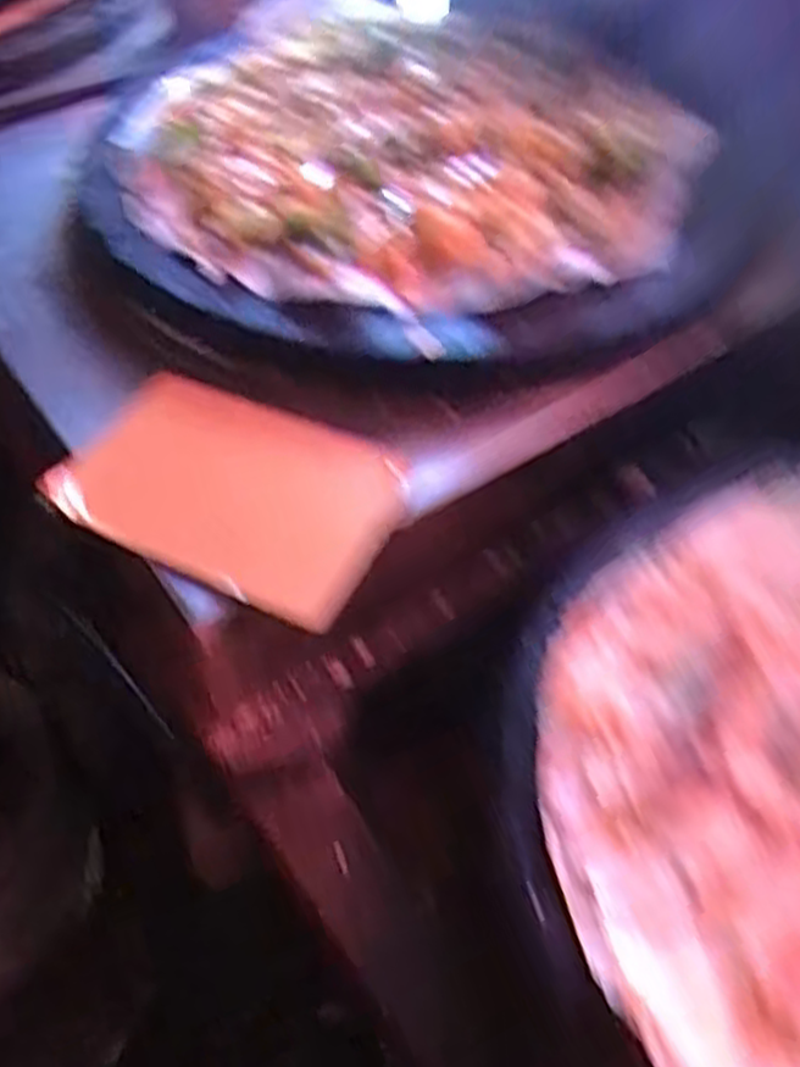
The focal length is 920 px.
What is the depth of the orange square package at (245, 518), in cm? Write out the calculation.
Opposite edges: (45, 473), (350, 599)
Real span ≈ 14.4 cm
Span in the image = √((350 - 45)² + (599 - 473)²) = 330 px
Depth = focal length × real span / span in the image = 920 × 14.4 / 330 = 40.1 cm
